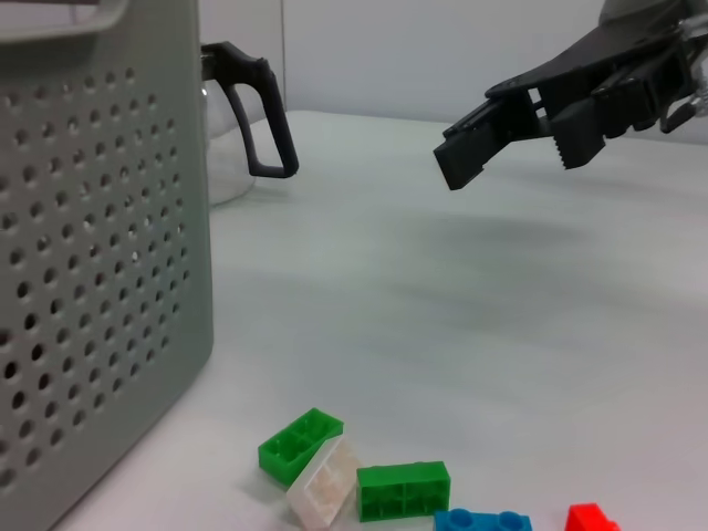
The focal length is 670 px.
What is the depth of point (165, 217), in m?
0.26
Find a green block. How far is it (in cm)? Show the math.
Pixel: (289, 450)
Edges: (267, 473), (325, 415)
Apparent span = √((325 - 267)² + (473 - 415)²) = 82 px
True span ≈ 3.3 cm
Depth = focal length × true span / apparent span = 670 × 3.3 / 82 = 27.0 cm
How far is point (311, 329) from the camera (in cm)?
35.6
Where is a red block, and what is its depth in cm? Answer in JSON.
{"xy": [589, 514], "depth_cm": 21.8}
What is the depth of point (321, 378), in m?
0.31
